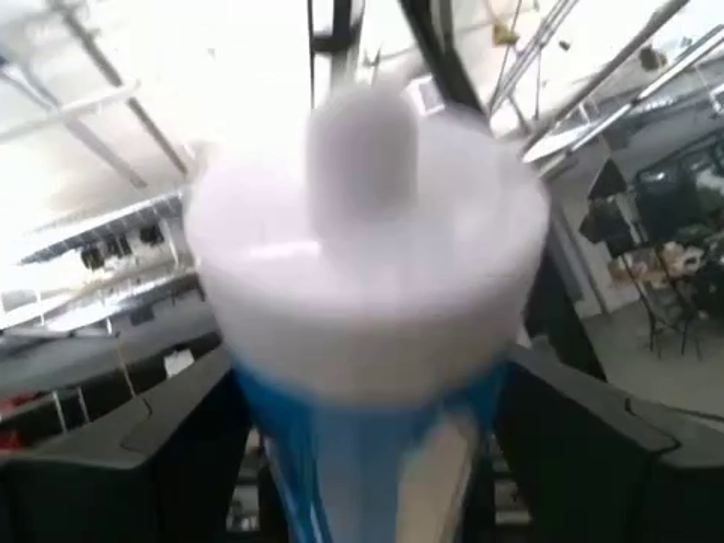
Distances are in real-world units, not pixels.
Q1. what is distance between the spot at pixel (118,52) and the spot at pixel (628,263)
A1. Roughly 4.72 m in a straight line.

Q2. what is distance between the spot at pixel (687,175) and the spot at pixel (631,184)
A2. Roughly 0.45 m in a straight line.

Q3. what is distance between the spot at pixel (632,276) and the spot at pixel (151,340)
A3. Roughly 4.75 m in a straight line.

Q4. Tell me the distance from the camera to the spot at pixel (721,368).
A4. Estimated at 3.94 m.

